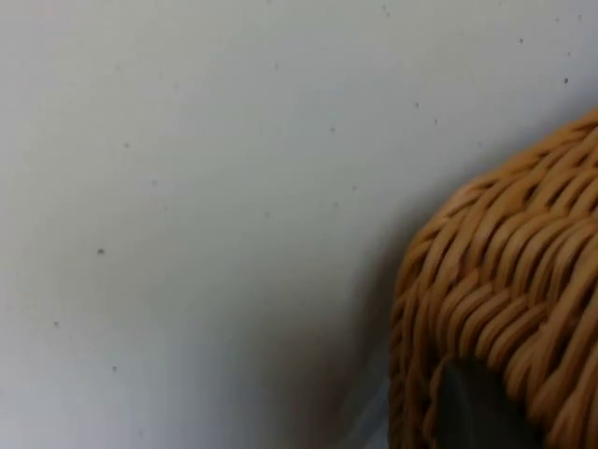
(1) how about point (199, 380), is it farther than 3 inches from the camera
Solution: yes
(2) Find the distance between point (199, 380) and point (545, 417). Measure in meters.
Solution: 0.072 meters
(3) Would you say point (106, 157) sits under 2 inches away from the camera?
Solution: no
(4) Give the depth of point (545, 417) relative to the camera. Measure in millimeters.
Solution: 100 millimeters
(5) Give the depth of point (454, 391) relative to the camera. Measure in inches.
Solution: 3.9 inches
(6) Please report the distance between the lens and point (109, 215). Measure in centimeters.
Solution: 10.4 centimeters
